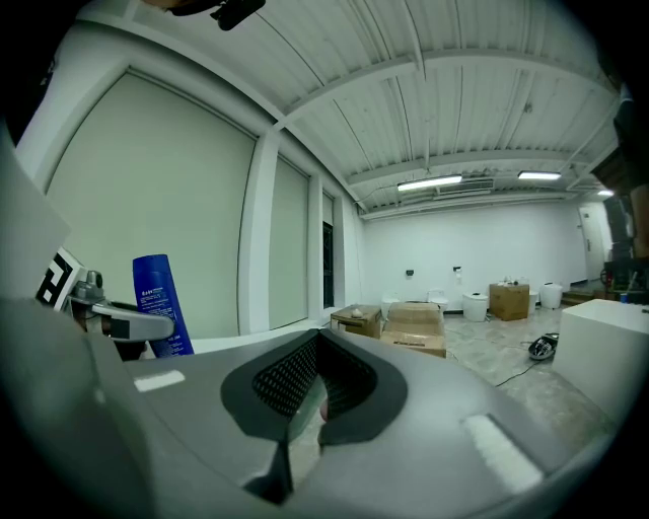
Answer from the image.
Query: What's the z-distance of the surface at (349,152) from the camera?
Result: Approx. 2.07 m
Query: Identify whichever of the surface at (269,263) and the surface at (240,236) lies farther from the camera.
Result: The surface at (269,263)
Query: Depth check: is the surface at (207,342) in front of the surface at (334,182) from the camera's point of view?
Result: Yes
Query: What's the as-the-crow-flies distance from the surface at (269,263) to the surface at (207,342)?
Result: Approx. 0.93 m
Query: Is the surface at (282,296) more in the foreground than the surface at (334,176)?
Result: Yes
